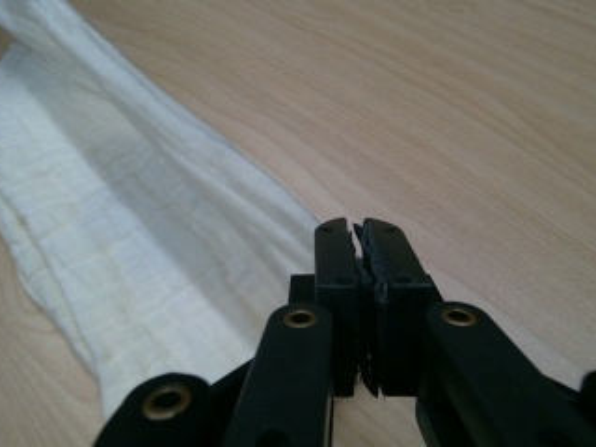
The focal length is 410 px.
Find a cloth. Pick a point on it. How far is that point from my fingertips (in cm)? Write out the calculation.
Where the fingertips would meet: at (353, 246), depth ≈ 11.2 cm
Cloth: at (112, 231), depth ≈ 18.8 cm
Ahead = object depth - fingertip depth = 18.8 - 11.2 = 7.6 cm
Right of the fingertips ≈ -10.6 cm
Down from the fingertips ≈ -0.2 cm
Distance = sqrt(ahead^2 + right^2 + down^2) = sqrt(7.6^2 + (-10.6)^2 + (-0.2)^2) = 13.0 cm
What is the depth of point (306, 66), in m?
0.254
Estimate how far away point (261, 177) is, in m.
0.202
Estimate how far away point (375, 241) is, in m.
0.091
